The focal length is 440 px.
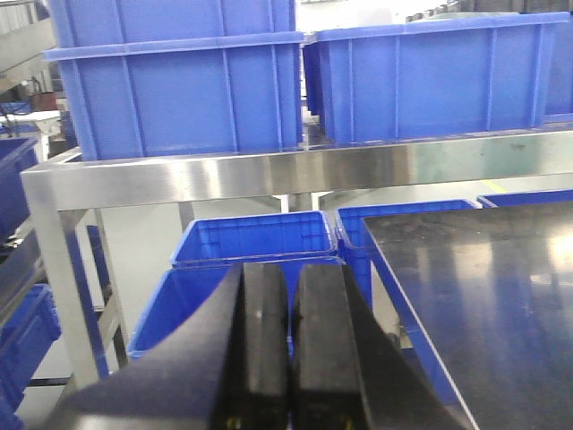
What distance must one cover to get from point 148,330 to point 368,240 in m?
0.505

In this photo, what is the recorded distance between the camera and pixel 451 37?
2.034ft

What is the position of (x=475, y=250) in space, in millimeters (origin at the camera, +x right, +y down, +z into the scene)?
(227, 63, 508)

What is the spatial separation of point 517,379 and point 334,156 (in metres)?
0.351

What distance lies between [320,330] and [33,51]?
1186mm

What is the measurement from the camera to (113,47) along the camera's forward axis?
1.928 ft

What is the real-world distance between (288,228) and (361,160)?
3.269ft

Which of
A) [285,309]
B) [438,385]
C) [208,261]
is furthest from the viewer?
[208,261]

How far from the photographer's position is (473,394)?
1.001 feet

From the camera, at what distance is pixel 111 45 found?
58.6cm

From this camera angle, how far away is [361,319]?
0.094 metres

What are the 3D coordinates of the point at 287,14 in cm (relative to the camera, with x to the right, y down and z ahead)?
(1.4, -24.0, 58.9)

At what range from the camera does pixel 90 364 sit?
68.1 cm

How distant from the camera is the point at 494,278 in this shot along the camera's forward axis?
0.449m

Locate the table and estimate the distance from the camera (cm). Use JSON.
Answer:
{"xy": [483, 287], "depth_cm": 43.6}

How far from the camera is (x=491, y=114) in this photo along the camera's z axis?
0.653m

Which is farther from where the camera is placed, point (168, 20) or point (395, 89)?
point (395, 89)

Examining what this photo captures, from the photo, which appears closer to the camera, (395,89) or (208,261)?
(395,89)
